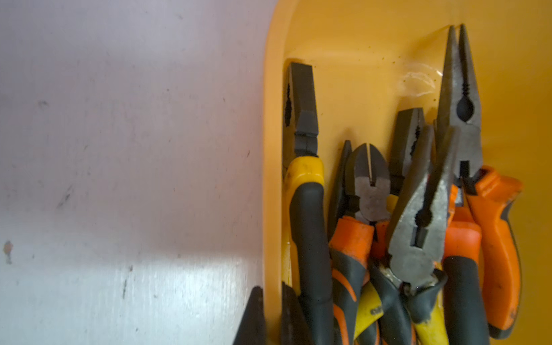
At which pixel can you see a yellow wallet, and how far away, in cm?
I don't see the yellow wallet anywhere in the frame.
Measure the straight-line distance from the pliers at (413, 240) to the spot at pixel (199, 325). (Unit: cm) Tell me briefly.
About 13.0 centimetres.
